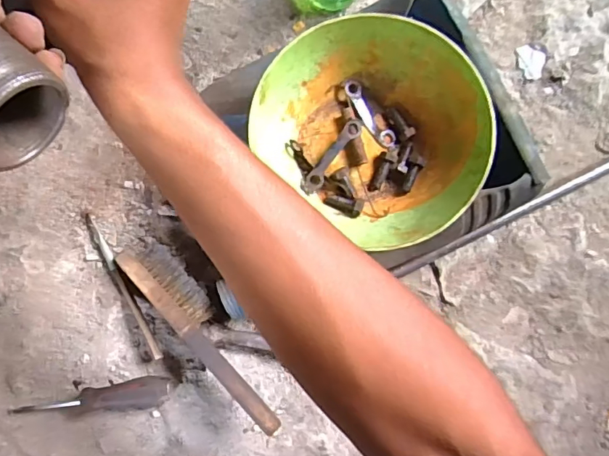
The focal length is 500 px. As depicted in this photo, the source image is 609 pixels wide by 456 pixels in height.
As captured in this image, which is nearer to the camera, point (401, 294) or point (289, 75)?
point (401, 294)

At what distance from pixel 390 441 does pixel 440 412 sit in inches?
1.33

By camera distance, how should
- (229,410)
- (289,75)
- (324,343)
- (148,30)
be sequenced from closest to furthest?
(148,30) → (324,343) → (289,75) → (229,410)

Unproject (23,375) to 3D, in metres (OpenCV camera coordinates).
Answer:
(-0.313, 0.164, 0.512)

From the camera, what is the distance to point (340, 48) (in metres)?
0.451

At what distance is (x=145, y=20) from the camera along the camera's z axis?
21.4cm

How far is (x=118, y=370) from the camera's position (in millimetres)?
524

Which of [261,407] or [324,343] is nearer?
[324,343]

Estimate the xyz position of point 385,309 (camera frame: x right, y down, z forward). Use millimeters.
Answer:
(37, 39, 246)

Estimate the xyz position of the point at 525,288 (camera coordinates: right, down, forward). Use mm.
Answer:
(218, 62, 543)

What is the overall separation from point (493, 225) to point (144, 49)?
0.415m

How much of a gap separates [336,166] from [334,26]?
121mm

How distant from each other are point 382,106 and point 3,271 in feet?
1.447

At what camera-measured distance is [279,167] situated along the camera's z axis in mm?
464

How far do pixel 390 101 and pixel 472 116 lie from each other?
0.075 meters

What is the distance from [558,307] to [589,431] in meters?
0.122

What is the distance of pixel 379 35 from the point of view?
1.455 ft

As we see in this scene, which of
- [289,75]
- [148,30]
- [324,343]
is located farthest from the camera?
[289,75]

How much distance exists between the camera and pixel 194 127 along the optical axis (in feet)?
0.757

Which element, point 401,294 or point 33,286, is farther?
point 33,286

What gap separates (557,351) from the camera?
0.533 metres

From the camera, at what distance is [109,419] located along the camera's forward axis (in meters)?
0.520

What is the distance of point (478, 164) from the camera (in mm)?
437
